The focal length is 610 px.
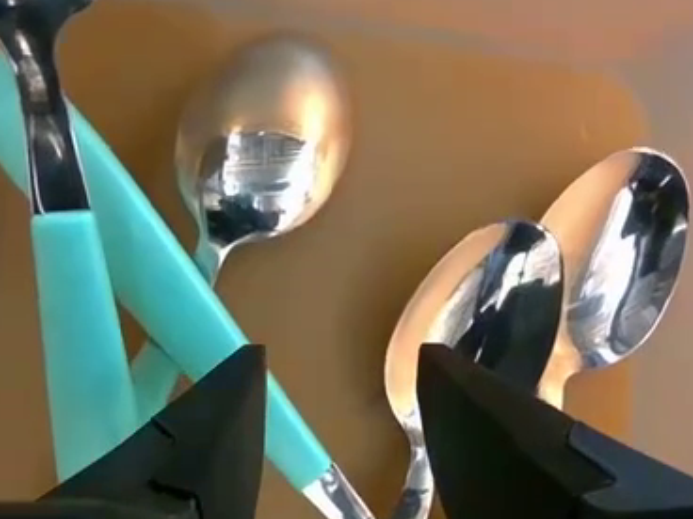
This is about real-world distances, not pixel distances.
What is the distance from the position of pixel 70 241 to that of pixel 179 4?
0.085 m

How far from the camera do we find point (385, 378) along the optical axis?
0.473 ft

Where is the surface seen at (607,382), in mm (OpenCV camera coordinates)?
(70, 33, 169)

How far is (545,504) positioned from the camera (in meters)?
0.067

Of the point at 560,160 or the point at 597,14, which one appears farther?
the point at 560,160

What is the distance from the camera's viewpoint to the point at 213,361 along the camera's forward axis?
13.1 centimetres

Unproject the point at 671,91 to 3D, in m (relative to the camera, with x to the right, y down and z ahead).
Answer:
(0.088, -0.046, 0.176)

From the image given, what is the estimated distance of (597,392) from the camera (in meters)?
0.168

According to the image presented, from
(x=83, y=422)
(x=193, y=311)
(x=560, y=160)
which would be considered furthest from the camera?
(x=560, y=160)

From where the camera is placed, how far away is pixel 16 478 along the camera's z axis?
13.5cm

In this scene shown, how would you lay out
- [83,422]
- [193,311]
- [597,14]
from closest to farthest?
[83,422] < [193,311] < [597,14]

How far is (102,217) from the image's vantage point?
12.1 cm

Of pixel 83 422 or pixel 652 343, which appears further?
pixel 652 343

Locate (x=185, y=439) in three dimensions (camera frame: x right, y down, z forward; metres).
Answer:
(-0.018, 0.021, 0.068)

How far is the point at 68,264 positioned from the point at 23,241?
5.4cm

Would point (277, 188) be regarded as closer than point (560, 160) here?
Yes

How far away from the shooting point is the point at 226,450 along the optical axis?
0.068 meters

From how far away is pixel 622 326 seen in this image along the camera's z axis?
151 millimetres

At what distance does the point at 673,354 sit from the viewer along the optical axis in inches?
6.90

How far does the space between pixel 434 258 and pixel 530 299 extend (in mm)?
31

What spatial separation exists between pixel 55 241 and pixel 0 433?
6.8 centimetres

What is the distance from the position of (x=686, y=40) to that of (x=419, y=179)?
7.2 centimetres
